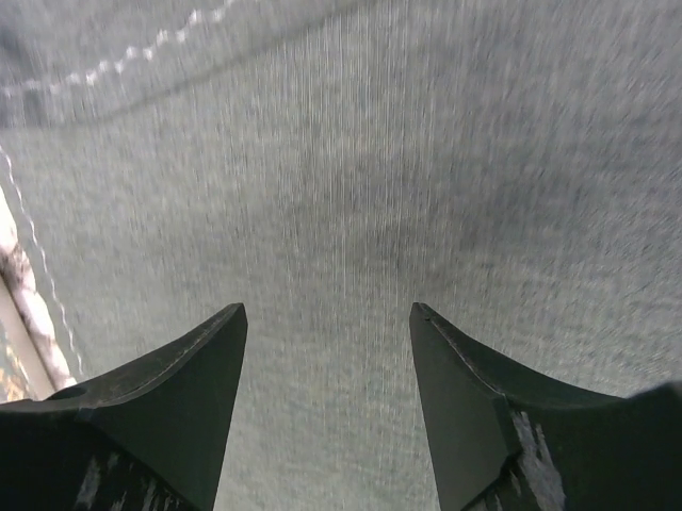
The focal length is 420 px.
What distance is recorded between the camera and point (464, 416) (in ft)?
0.271

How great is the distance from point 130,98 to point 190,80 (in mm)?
43

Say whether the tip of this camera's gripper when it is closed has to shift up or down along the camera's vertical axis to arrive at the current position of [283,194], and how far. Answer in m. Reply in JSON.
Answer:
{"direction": "up", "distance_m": 0.050}

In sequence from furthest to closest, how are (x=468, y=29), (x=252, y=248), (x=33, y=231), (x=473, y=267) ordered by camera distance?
(x=33, y=231) > (x=252, y=248) > (x=473, y=267) > (x=468, y=29)

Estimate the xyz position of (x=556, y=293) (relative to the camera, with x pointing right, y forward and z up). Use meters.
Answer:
(0.085, 0.166, -0.014)

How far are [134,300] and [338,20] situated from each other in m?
0.219

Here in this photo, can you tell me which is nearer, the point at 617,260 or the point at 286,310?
the point at 617,260

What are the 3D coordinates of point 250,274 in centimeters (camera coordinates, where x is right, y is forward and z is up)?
(-5.1, 22.8, -0.9)

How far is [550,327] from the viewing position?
17.3 cm

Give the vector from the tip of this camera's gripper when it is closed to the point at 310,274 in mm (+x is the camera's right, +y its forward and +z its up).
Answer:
(-11, 63, 11)

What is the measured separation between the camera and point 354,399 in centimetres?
23.3

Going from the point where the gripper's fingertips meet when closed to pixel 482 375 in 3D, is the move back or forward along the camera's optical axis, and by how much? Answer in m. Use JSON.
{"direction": "back", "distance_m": 0.067}

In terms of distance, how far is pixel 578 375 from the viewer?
0.176 meters

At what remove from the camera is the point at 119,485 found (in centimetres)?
6.8

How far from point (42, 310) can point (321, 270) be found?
265 mm

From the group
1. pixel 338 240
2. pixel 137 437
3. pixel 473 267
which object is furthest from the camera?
pixel 338 240

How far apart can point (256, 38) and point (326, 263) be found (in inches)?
4.11

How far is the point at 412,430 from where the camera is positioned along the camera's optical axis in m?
0.224

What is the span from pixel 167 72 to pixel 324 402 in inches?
7.65

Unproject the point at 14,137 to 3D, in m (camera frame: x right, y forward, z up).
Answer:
(-0.213, 0.267, 0.077)

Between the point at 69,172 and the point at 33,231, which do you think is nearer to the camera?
the point at 69,172

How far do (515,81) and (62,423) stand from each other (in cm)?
15.7

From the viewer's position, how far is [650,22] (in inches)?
4.95

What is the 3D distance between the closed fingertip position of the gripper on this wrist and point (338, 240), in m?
0.056

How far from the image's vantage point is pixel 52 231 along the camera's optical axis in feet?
0.943

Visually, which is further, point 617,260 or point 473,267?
point 473,267

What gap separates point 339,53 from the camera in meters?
0.166
